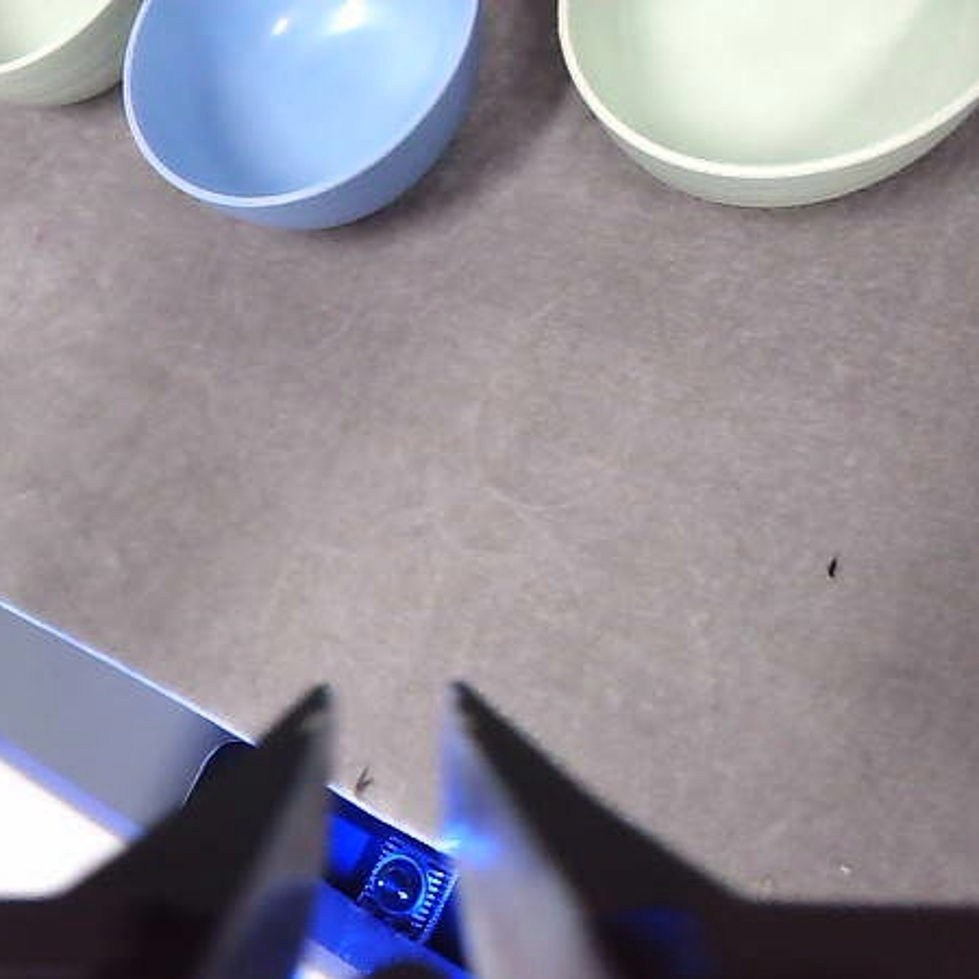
With respect to the gripper tips, the lateral displacement of the blue bowl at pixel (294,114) is 4 cm to the left.
The gripper's remaining advance to be level with the blue bowl is 32 cm.
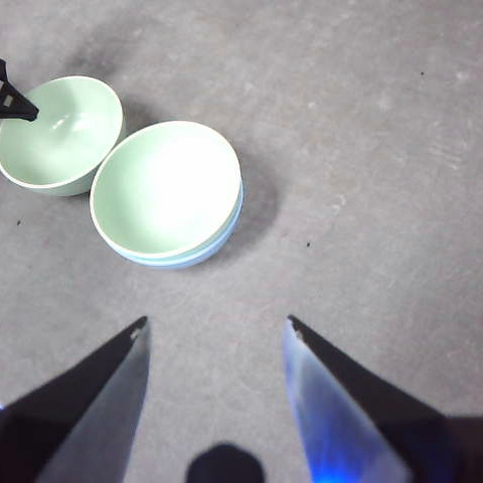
With respect to the gripper tips, the lateral displacement of the top green bowl at pixel (50,155) is 18 cm to the left.
The gripper's remaining advance to be level with the top green bowl at pixel (50,155) is 38 cm.
